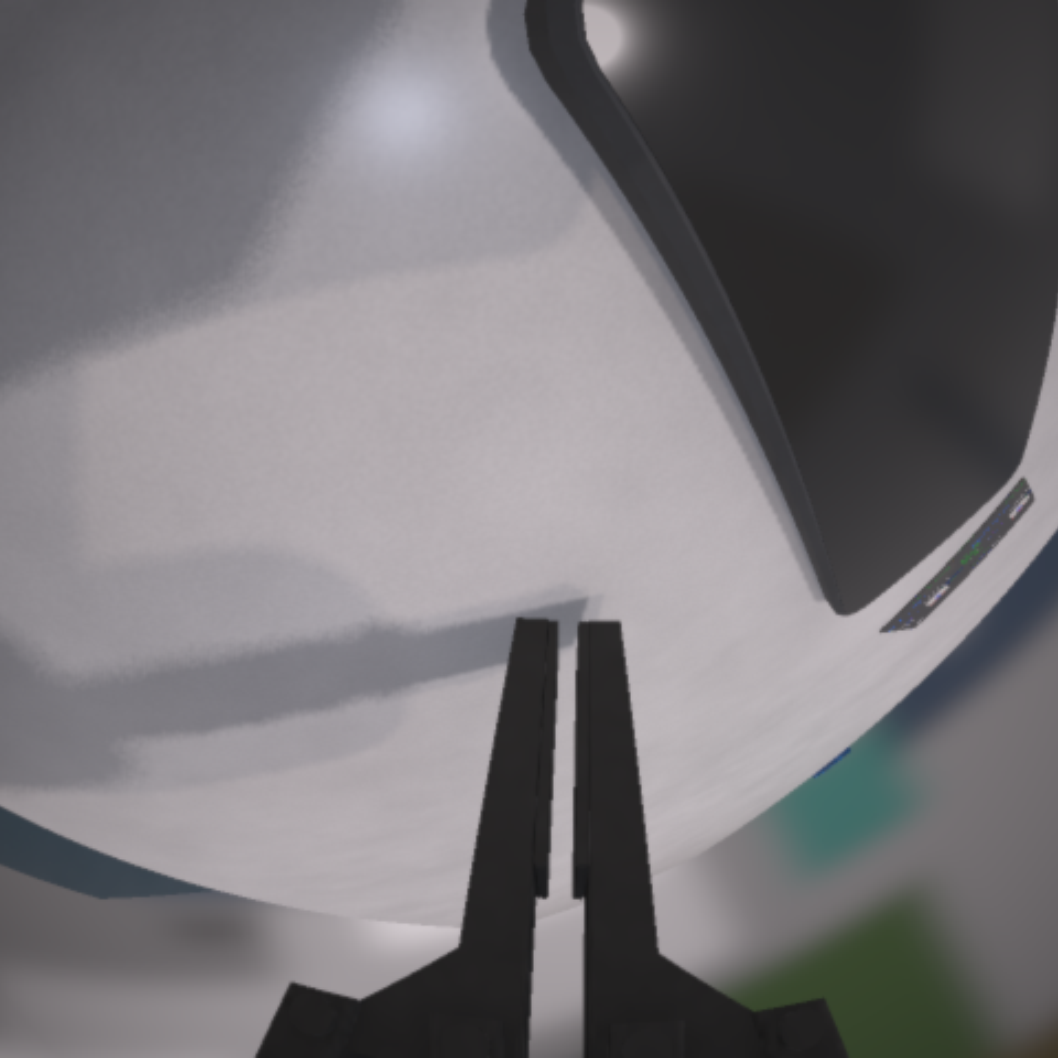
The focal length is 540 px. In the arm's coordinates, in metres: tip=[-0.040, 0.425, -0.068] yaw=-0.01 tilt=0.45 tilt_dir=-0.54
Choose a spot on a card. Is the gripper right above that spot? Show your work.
Card: at (959, 554)
Going straight down, the gripper lands at: (557, 626)
Error right in the picture ≈ 0.163 m
Error up in the picture ≈ -0.049 m, after correcting for the viewing angle (in raw pixels, the point is above the landing spot)
Picture right, in the arm's axes = (cos(yaw), sin(yaw)) = (cos(-0.01), sin(-0.01)) = (1.000, -0.010)
Picture up, in the arm's axes = (-sin(yaw), cos(yaw)) = (0.010, 1.000)
Move = error right × picture right + error up × picture up = 0.163 × (1.000, -0.010) + (-0.049) × (0.010, 1.000) = (0.163, -0.051) m
Target = tip + move = (-0.040, 0.425) + (0.163, -0.051) = (0.123, 0.374) m
Length of the move = √(0.163² + (-0.051)²) = 0.171 m
Lined up (within 0.02 m)? 0.171 ≥ 0.02, so no
